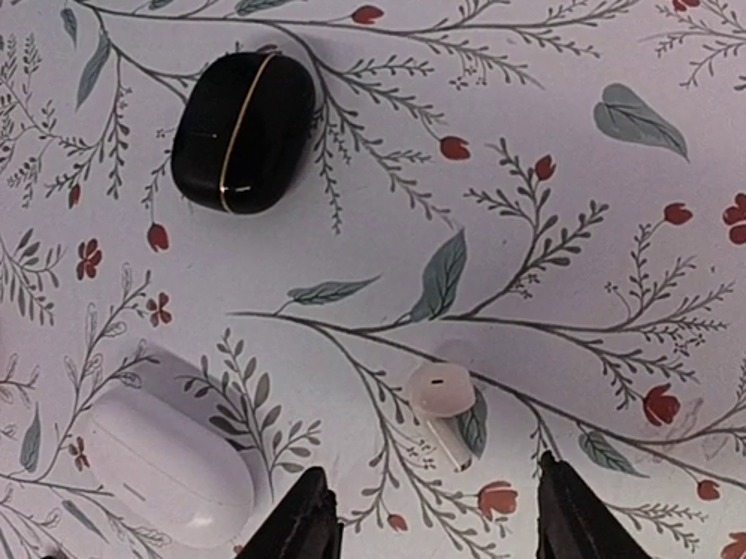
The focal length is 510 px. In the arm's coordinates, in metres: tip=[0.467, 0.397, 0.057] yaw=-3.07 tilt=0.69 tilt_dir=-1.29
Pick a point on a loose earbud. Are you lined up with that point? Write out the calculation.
Loose earbud: pixel (444, 402)
Spot straight below the gripper: (462, 448)
Offset right in the picture ≈ -0.005 m
Offset up in the picture ≈ 0.013 m
Picture right, in the arm's axes = (cos(yaw), sin(yaw)) = (cos(-3.07), sin(-3.07)) = (-0.997, -0.072)
Picture up, in the arm's axes = (-sin(yaw), cos(yaw)) = (0.072, -0.997)
Move = offset right × picture right + offset up × picture up = -0.005 × (-0.997, -0.072) + 0.013 × (0.072, -0.997) = (0.006, -0.013) m
Target = tip + move = (0.467, 0.397) + (0.006, -0.013) = (0.473, 0.384) m
Length of the move = √(0.006² + (-0.013)²) = 0.014 m
Lined up (within 0.02 m)? 0.014 < 0.02, so yes
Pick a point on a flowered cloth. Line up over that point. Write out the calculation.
Flowered cloth: pixel (667, 51)
Spot straight below the gripper: (462, 448)
Offset right in the picture ≈ 0.073 m
Offset up in the picture ≈ 0.117 m
Picture right, in the arm's axes = (cos(yaw), sin(yaw)) = (cos(-3.07), sin(-3.07)) = (-0.997, -0.072)
Picture up, in the arm's axes = (-sin(yaw), cos(yaw)) = (0.072, -0.997)
Move = offset right × picture right + offset up × picture up = 0.073 × (-0.997, -0.072) + 0.117 × (0.072, -0.997) = (-0.064, -0.122) m
Target = tip + move = (0.467, 0.397) + (-0.064, -0.122) = (0.403, 0.275) m
Length of the move = √((-0.064)² + (-0.122)²) = 0.138 m
Lined up to begin with (within 0.02 m)? 0.138 ≥ 0.02, so no
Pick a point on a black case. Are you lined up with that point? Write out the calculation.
Black case: pixel (244, 133)
Spot straight below the gripper: (462, 448)
Offset right in the picture ≈ -0.058 m
Offset up in the picture ≈ 0.091 m
Picture right, in the arm's axes = (cos(yaw), sin(yaw)) = (cos(-3.07), sin(-3.07)) = (-0.997, -0.072)
Picture up, in the arm's axes = (-sin(yaw), cos(yaw)) = (0.072, -0.997)
Move = offset right × picture right + offset up × picture up = -0.058 × (-0.997, -0.072) + 0.091 × (0.072, -0.997) = (0.064, -0.087) m
Target = tip + move = (0.467, 0.397) + (0.064, -0.087) = (0.531, 0.310) m
Length of the move = √(0.064² + (-0.087)²) = 0.108 m
Lined up (within 0.02 m)? 0.108 ≥ 0.02, so no
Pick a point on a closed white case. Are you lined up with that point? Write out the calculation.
Closed white case: pixel (174, 462)
Spot straight below the gripper: (462, 448)
Offset right in the picture ≈ -0.082 m
Offset up in the picture ≈ -0.006 m
Picture right, in the arm's axes = (cos(yaw), sin(yaw)) = (cos(-3.07), sin(-3.07)) = (-0.997, -0.072)
Picture up, in the arm's axes = (-sin(yaw), cos(yaw)) = (0.072, -0.997)
Move = offset right × picture right + offset up × picture up = -0.082 × (-0.997, -0.072) + (-0.006) × (0.072, -0.997) = (0.081, 0.012) m
Target = tip + move = (0.467, 0.397) + (0.081, 0.012) = (0.548, 0.409) m
Length of the move = √(0.081² + 0.012²) = 0.082 m
Lined up (within 0.02 m)? 0.082 ≥ 0.02, so no
